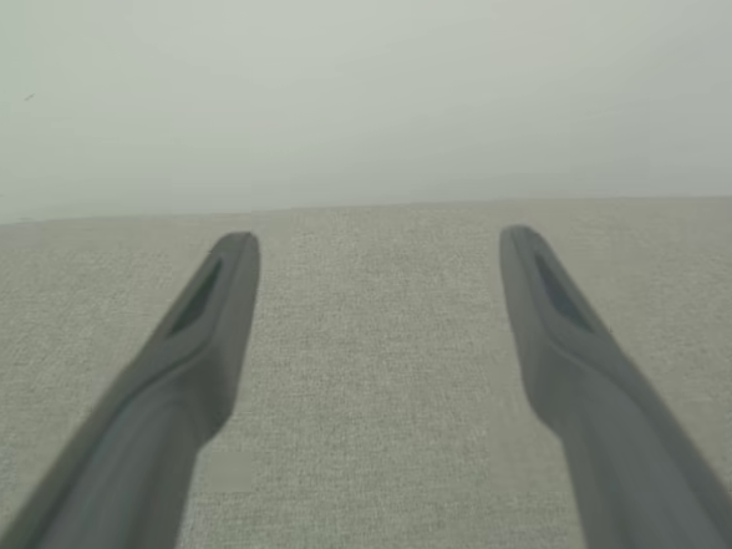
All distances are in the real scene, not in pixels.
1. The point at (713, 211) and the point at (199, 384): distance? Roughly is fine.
50 cm or so.
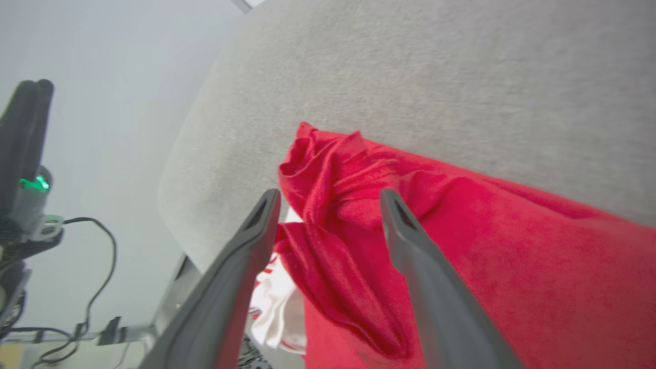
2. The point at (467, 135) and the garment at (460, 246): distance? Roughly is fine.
7 cm or so.
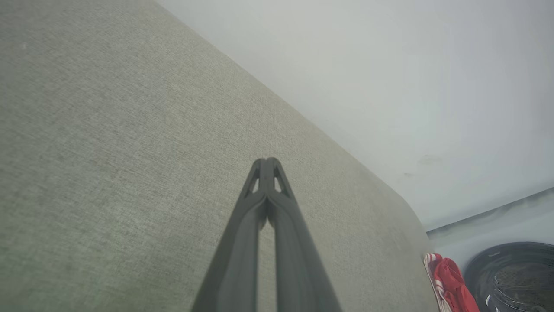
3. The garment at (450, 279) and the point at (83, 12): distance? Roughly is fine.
74 cm or so.
